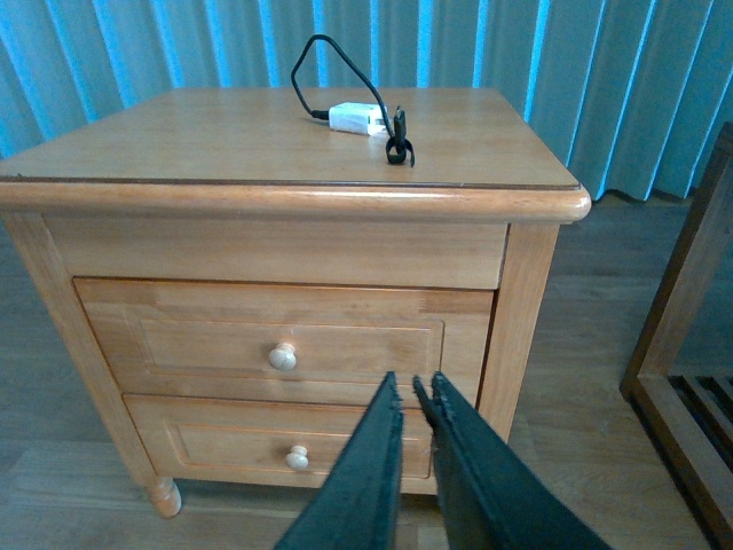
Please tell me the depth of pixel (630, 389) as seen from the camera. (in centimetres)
79.3
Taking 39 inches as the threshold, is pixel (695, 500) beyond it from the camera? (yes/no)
no
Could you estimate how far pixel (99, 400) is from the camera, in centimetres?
48.8
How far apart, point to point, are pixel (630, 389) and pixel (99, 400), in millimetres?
813
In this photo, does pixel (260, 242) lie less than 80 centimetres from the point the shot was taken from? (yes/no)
yes
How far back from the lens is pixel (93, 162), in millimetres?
378
